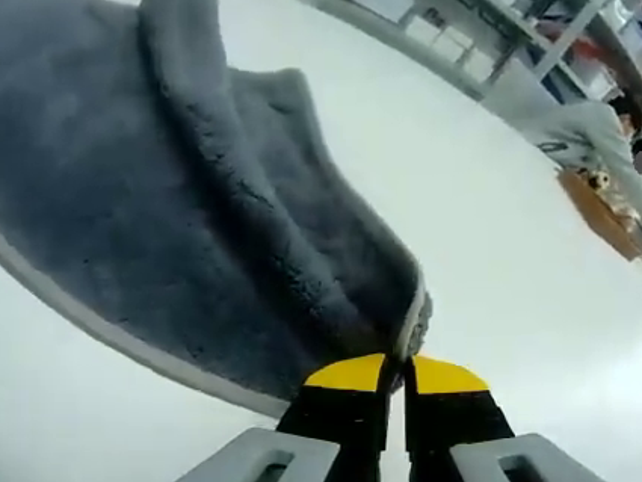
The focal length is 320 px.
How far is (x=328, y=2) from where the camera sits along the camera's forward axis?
1543mm

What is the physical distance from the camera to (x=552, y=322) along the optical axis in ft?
0.84

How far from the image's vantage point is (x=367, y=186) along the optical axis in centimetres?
26.5

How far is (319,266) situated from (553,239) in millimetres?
439

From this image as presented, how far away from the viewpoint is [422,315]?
0.12 m

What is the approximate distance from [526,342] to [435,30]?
89.22 inches

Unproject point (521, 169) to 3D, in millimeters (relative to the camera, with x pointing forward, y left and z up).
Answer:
(587, -435, 152)

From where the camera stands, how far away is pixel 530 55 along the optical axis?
1.97m

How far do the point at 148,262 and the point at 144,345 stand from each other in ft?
0.14

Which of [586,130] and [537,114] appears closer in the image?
[586,130]

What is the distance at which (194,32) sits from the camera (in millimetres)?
209

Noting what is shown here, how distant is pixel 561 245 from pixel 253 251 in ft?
1.59

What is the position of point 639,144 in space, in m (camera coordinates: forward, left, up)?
(1.050, -1.752, 0.509)

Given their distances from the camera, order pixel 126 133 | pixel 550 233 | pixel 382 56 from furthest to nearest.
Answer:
pixel 382 56, pixel 550 233, pixel 126 133

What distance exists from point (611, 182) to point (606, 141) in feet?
0.59

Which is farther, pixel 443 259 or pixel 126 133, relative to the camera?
pixel 443 259

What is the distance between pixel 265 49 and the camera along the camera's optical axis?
37.2 centimetres

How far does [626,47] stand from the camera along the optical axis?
1221mm

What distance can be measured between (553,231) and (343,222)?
0.44m

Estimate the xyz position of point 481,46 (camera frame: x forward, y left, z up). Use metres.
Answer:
(1.843, -1.142, 1.463)

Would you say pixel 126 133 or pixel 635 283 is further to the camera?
pixel 635 283

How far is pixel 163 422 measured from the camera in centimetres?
9.8

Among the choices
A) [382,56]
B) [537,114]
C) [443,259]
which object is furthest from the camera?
[537,114]
